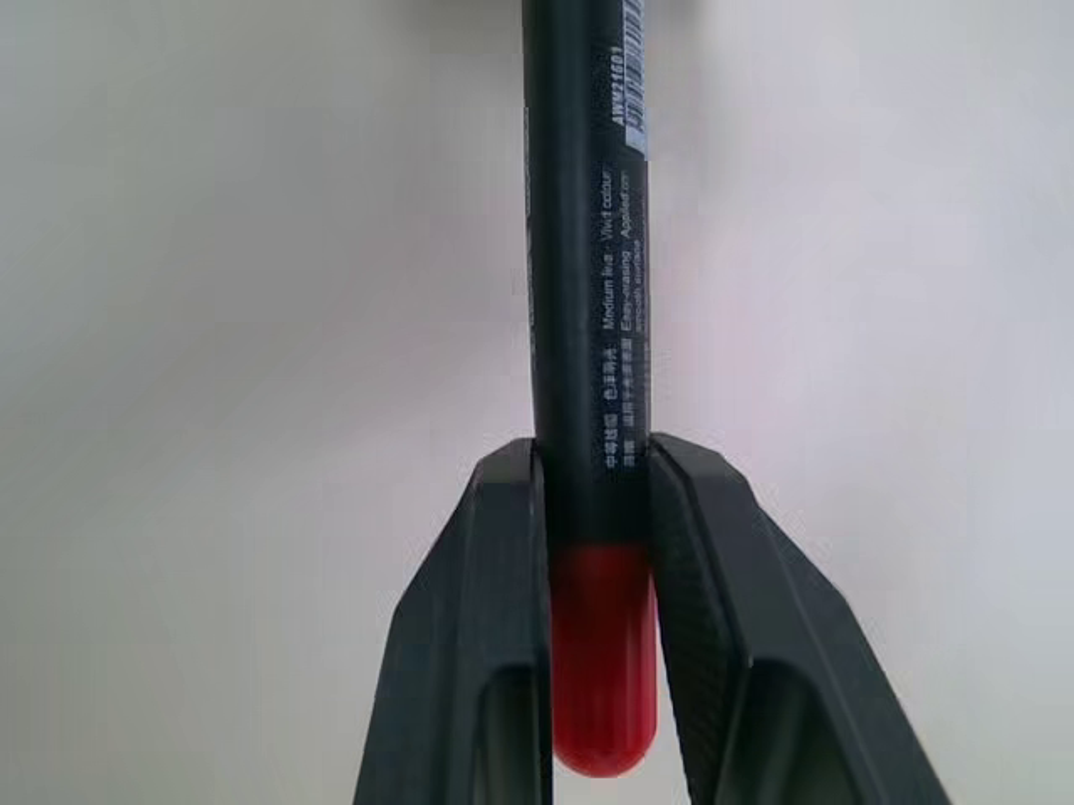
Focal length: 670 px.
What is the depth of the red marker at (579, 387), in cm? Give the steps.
Actual size ≈ 1.5 cm
Opposite edges: (533, 388), (647, 386)
Apparent size = √((647 - 533)² + (388 - 386)²) = 114 px
Depth = focal length × actual size / apparent size = 670 × 1.5 / 114 = 8.8 cm
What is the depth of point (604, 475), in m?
0.086
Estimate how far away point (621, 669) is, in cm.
8.8
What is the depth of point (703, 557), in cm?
6.7
